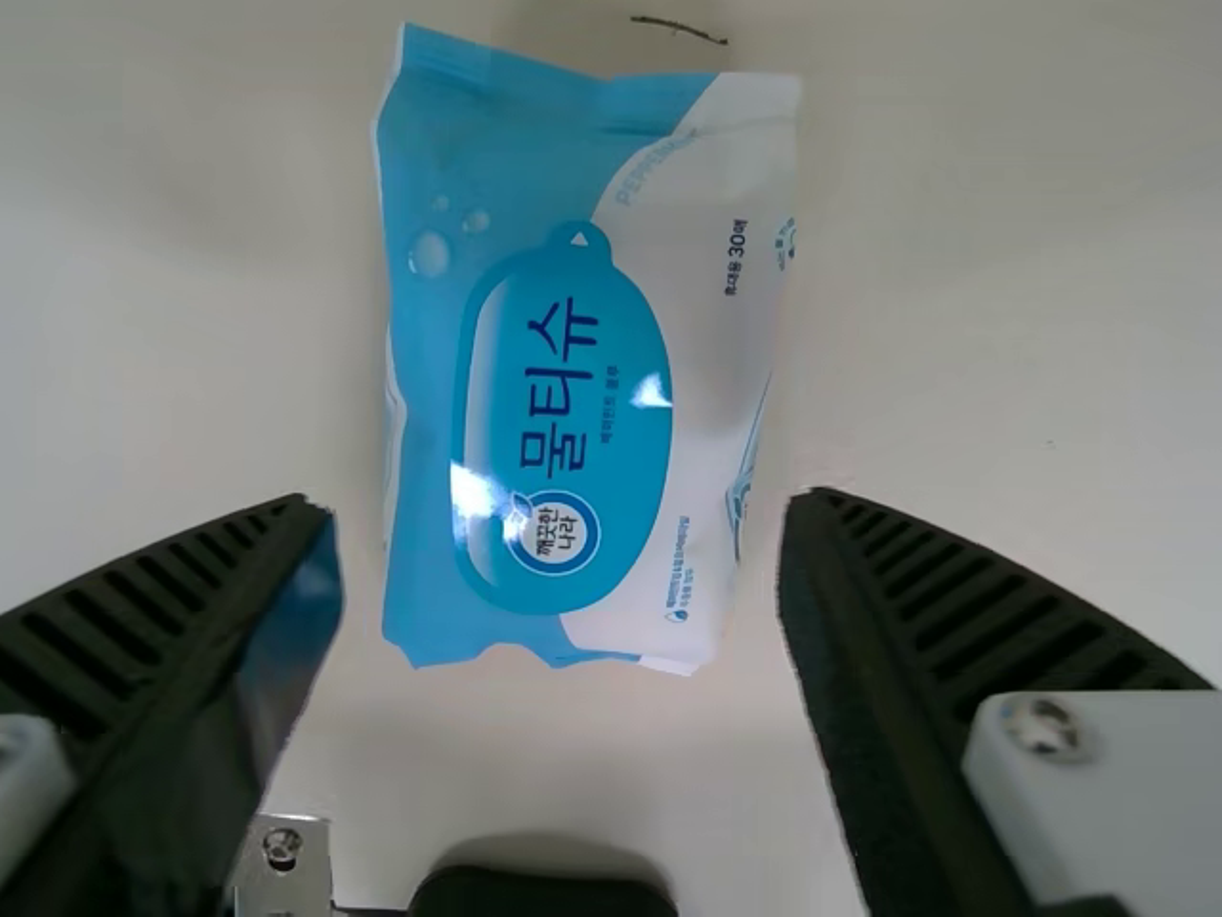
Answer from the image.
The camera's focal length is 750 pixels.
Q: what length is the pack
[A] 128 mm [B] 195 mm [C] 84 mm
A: A
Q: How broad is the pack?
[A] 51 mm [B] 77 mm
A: B
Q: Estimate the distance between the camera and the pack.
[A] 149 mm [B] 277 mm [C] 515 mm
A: A
